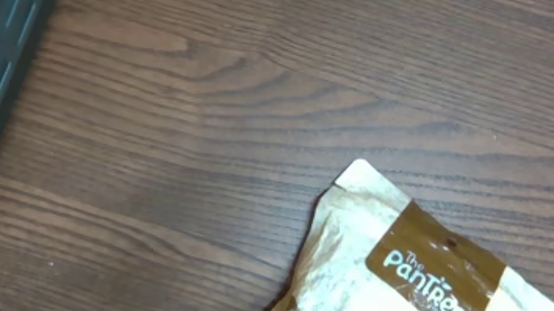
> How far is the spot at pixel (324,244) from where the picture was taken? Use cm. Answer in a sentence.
The spot at pixel (324,244) sits about 29.4 cm away.
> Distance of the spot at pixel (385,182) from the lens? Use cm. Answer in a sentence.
I'd say 33.2 cm.
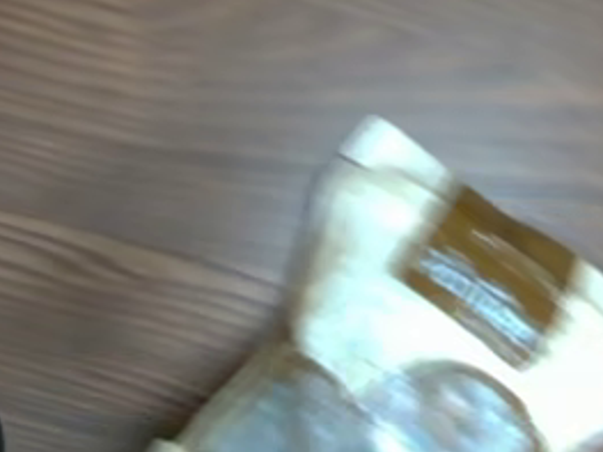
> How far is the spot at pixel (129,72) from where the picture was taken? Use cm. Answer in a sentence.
The spot at pixel (129,72) sits about 32.8 cm away.
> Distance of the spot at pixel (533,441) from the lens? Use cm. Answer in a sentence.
I'd say 29.7 cm.
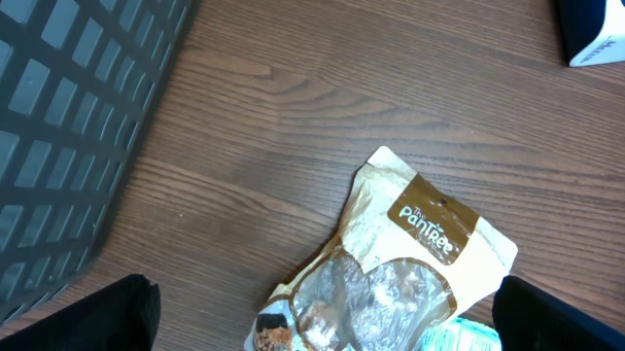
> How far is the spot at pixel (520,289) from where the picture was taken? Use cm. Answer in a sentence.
The spot at pixel (520,289) sits about 8.2 cm away.
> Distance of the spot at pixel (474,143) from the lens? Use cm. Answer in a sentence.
I'd say 33.4 cm.
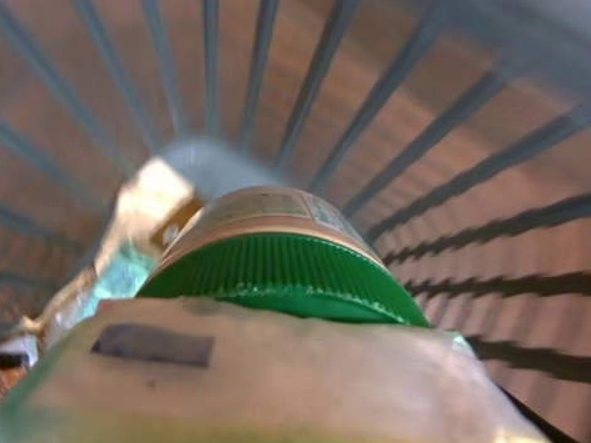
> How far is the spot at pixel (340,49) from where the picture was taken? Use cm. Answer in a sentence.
The spot at pixel (340,49) sits about 20.0 cm away.
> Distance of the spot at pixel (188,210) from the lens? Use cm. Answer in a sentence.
I'd say 33.2 cm.
